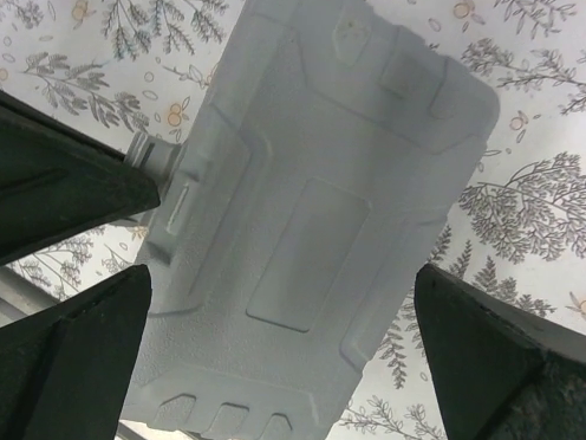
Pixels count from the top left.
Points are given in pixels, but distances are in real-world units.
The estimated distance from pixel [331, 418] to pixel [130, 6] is 266 mm.
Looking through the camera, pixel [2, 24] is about 312 mm away.
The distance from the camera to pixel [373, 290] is 207 mm.
